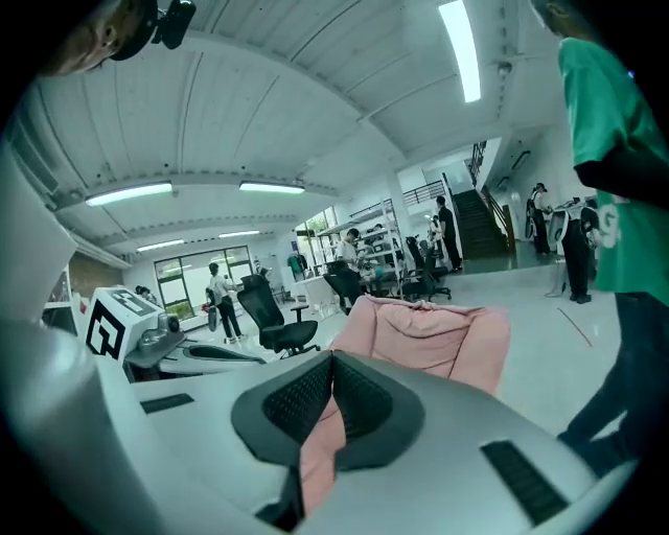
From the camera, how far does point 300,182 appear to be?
112.26 inches

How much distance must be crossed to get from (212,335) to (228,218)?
2.963 metres

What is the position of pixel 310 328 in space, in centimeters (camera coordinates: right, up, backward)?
(-25.7, -61.0, -162.1)

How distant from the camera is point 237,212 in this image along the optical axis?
3.420 m

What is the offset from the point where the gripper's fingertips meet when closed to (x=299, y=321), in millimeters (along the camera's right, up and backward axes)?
(-416, -541, -1704)

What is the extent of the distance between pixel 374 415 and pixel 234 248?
5353 mm

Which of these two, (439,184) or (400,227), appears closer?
(400,227)

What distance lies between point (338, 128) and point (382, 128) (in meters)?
0.670

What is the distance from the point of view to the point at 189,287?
12.535 ft

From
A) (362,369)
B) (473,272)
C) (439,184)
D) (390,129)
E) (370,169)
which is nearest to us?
(362,369)

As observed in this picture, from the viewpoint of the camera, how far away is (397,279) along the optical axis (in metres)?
2.755

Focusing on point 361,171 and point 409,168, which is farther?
point 361,171

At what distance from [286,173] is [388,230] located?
214.8 centimetres

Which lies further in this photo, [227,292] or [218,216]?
[218,216]

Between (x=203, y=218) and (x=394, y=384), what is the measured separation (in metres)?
4.563

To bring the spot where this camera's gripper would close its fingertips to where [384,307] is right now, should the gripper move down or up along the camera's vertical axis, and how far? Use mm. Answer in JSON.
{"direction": "down", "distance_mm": 104}

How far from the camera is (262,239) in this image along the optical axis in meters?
4.684

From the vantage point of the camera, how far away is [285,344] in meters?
1.372

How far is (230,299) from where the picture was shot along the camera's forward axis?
2.621 metres

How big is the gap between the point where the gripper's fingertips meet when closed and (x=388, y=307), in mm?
589

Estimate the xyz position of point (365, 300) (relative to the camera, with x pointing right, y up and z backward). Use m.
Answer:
(0.147, -0.140, -0.750)

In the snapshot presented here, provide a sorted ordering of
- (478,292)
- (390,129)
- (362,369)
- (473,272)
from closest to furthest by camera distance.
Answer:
(362,369)
(390,129)
(478,292)
(473,272)

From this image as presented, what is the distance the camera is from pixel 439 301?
7.857ft

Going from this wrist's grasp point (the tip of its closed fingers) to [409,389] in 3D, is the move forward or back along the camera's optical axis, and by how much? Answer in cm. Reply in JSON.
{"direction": "back", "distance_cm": 5.0}

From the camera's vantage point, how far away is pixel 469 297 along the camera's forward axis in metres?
2.160

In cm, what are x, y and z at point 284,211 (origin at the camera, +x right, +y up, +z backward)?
(-144.0, 172.2, -425.7)

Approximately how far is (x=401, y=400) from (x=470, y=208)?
583.2cm
